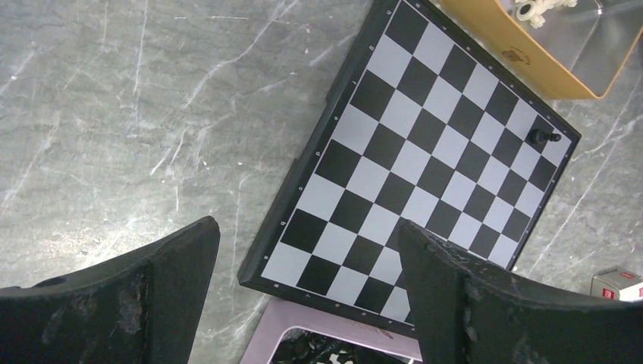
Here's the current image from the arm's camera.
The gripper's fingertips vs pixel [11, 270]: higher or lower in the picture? The gripper's fingertips are higher in the picture.
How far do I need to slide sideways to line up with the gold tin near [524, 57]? 19.3 cm right or so.
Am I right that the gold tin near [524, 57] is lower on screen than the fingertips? No.
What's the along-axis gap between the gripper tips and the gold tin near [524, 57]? Estimated 20.1 cm.
